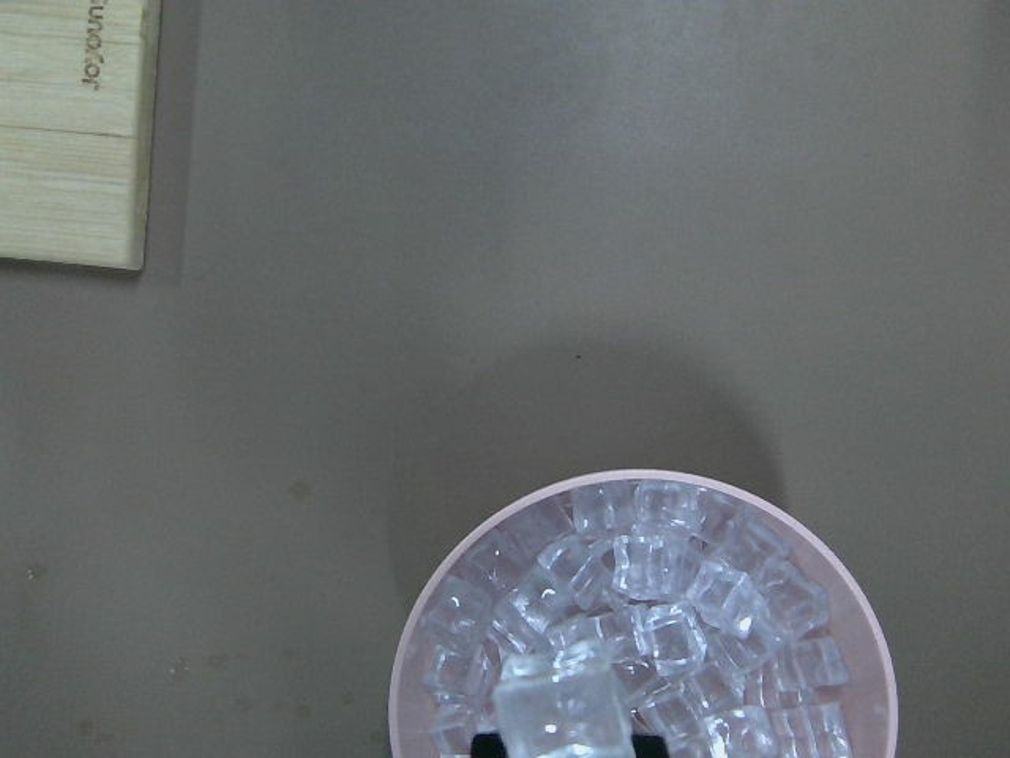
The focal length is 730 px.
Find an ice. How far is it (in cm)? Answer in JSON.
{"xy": [723, 596], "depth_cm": 30.5}
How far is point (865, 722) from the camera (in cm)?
29.7
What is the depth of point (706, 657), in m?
0.323
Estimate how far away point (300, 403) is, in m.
0.382
